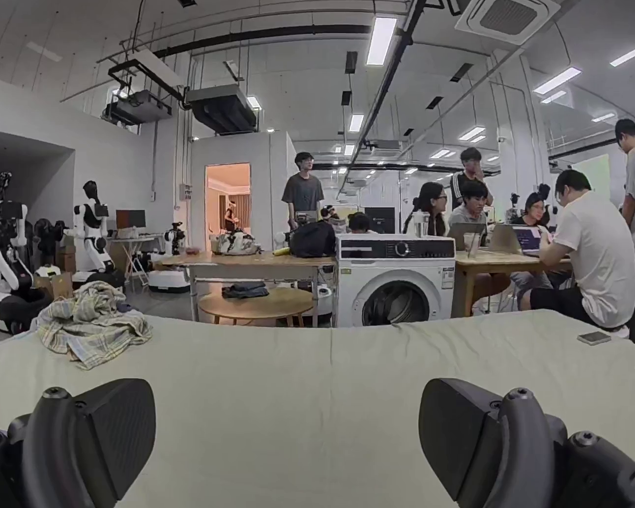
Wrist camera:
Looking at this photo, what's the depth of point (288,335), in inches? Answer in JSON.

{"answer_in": 33.3}

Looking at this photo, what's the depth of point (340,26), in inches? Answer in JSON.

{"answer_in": 118.7}

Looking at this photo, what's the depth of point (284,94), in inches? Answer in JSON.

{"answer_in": 283.2}

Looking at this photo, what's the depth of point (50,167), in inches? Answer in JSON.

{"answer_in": 127.0}

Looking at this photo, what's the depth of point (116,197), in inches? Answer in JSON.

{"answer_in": 170.7}

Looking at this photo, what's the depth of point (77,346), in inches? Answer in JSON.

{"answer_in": 19.2}

